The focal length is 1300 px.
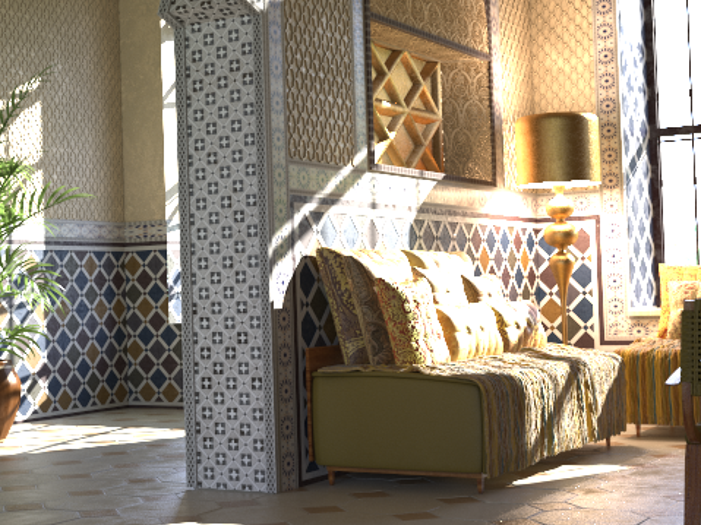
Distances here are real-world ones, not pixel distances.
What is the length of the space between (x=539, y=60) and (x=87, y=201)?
17.4ft

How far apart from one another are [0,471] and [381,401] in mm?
3239

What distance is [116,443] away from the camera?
37.3 ft

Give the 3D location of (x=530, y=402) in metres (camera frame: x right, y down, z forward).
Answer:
(1.17, 0.92, 8.57)

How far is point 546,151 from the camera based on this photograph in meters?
11.5

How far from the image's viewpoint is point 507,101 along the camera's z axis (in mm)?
12151

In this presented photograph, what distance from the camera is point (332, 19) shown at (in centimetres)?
925

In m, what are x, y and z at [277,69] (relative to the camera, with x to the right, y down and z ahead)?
(-0.48, -1.28, 8.53)

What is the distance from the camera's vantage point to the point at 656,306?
518 inches

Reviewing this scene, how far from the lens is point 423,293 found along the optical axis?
8765 millimetres

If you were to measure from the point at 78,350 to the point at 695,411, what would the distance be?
688cm

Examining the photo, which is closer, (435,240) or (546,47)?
(435,240)

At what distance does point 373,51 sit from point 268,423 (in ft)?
11.5

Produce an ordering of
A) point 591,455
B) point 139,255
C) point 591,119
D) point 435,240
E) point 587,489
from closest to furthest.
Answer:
point 587,489 → point 591,455 → point 435,240 → point 591,119 → point 139,255

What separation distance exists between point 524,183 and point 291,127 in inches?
140

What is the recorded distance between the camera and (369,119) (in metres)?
9.65

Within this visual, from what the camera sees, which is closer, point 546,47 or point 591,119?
point 591,119

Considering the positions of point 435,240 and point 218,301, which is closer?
point 218,301

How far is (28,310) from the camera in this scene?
44.8 ft

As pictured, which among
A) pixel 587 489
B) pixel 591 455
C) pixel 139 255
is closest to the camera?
pixel 587 489

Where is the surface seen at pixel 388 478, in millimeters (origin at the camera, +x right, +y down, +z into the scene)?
(255, 1471, 8852)

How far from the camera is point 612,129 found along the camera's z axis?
488 inches

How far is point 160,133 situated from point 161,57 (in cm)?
88
